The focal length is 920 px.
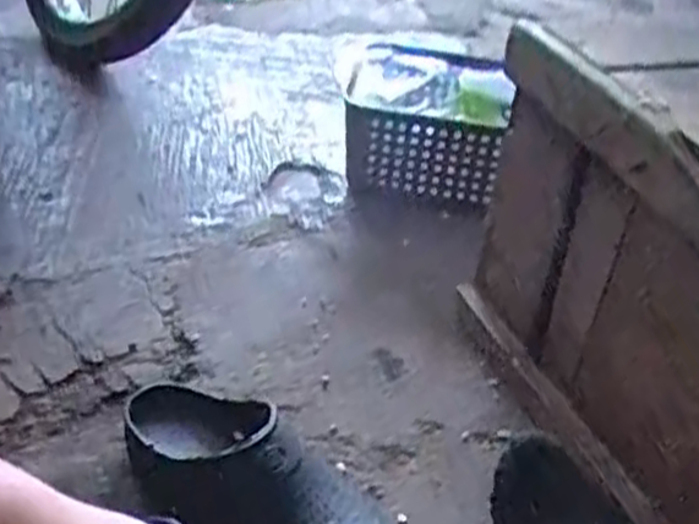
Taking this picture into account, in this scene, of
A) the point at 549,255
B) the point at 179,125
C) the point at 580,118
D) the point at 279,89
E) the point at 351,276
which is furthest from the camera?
the point at 279,89

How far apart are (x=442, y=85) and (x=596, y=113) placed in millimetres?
442

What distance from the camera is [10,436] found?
78.9 cm

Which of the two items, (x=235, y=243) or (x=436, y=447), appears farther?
(x=235, y=243)

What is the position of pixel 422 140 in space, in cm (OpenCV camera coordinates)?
(8.2, -13.7, 103.8)

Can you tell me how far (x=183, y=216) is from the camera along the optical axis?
1.03 meters

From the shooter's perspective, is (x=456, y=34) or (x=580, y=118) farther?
(x=456, y=34)

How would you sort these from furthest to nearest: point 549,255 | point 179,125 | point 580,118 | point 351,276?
1. point 179,125
2. point 351,276
3. point 549,255
4. point 580,118

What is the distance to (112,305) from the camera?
865mm

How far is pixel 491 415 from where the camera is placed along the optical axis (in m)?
0.80

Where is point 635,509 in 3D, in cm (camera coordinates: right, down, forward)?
(19.6, 17.0, 63.7)

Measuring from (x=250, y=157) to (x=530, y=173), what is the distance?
40.0cm

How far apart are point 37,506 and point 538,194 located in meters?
0.52

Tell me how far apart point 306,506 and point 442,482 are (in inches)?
5.42

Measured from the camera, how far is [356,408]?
81.1 cm

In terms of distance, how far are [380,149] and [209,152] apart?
0.22 m

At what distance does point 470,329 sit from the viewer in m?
0.87

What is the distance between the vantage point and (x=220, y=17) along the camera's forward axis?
147.1cm

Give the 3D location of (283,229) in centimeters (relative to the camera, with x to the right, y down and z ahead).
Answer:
(-7.2, -3.5, 100.6)

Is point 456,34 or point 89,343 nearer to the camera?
point 89,343

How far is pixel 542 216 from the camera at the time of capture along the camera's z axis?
0.83 meters

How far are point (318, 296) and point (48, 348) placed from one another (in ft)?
0.88

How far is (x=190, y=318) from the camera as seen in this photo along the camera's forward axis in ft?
2.93
